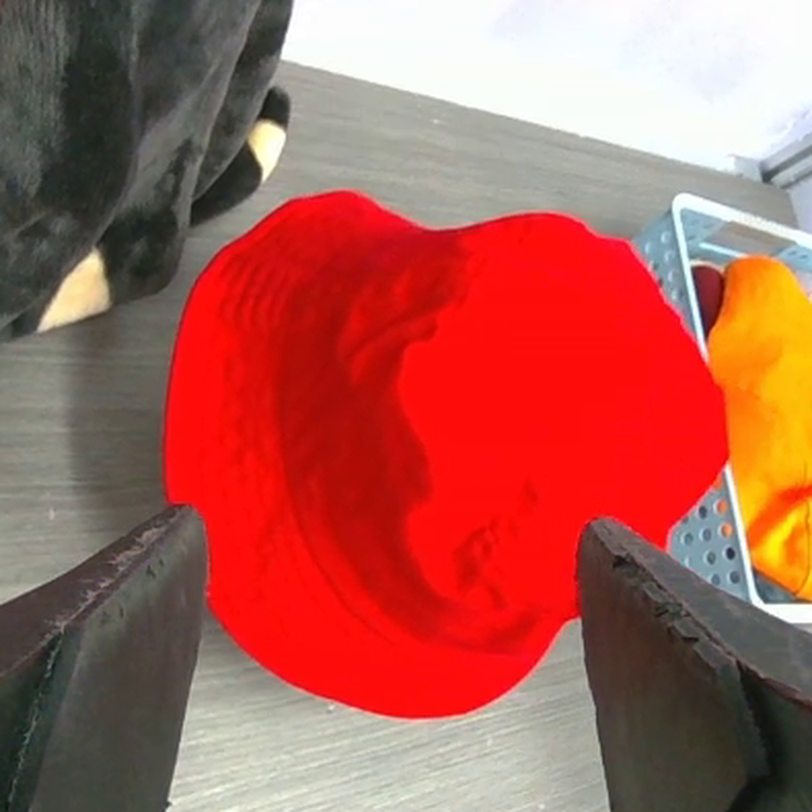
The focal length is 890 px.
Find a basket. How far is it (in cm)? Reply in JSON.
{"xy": [706, 233], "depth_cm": 64.9}
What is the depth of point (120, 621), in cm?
10.2
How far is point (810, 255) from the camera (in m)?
0.705
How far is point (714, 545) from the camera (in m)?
0.576
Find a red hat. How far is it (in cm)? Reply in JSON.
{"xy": [447, 397], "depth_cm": 27.7}
